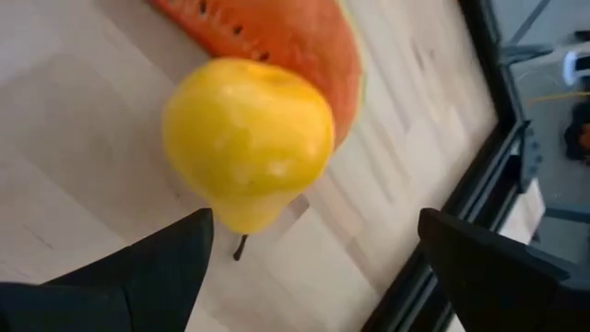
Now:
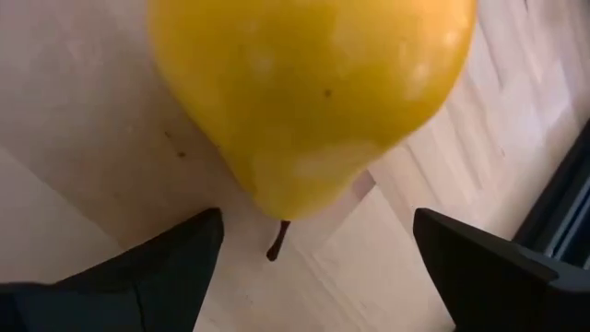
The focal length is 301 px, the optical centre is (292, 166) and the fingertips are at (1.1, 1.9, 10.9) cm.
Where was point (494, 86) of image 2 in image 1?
[400, 131]
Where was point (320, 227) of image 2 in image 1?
[270, 237]
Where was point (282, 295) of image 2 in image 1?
[244, 283]
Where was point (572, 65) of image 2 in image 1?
[465, 107]
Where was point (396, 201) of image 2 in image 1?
[326, 216]
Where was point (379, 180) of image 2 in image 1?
[312, 202]
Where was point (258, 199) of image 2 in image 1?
[227, 222]
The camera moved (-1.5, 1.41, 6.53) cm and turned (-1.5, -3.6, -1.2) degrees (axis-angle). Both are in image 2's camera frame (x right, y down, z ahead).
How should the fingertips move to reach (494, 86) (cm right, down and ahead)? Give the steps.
In image 1: (400, 131)
Lens distortion: small
With the camera's turn undone = (400, 131) rotated by (1.5, 3.6, 1.2) degrees = (423, 125)
Disparity in x = 423 - 494 = -71 px
Pixels from centre = 423 - 292 = 131 px
Depth = (focal length × move right - pixels from centre × move ahead) / disparity = (301 × (-1.5) - 131 × 6.53) / (-71) = (-451.5 - 855.43) / (-71) = -1306.93 / (-71) = 18.4 cm
Right of the camera ≈ 12.5 cm
Down from the camera ≈ -5.0 cm
Offset = (right, down, depth) - fingertips = (12.5, -5.0, 18.4) - (1.1, 1.9, 10.9) = (11.4, -6.9, 7.5) cm
Between the fingers? no
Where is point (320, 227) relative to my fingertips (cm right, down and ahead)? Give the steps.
In image 1: (270, 237)
Lens distortion: small
With the camera's turn undone = (270, 237) rotated by (1.5, 3.6, 1.2) degrees = (288, 228)
Disparity in x = 288 - 320 = -32 px
Pixels from centre = 288 - 292 = -4 px
Depth = (focal length × move right - pixels from centre × move ahead) / disparity = (301 × (-1.5) - (-4) × 6.53) / (-32) = (-451.5 - (-26.12)) / (-32) = -425.38 / (-32) = 13.3 cm
Right of the camera = (x - centre x) × depth / focal length = (320 - 292) × 13.3 / 301 = 1.2 cm
Down from the camera = (y - centre y) × depth / focal length = (227 - 166) × 13.3 / 301 = 2.7 cm
Offset = (right, down, depth) - fingertips = (1.2, 2.7, 13.3) - (1.1, 1.9, 10.9) = (0.1, 0.8, 2.4) cm
Between the fingers? no
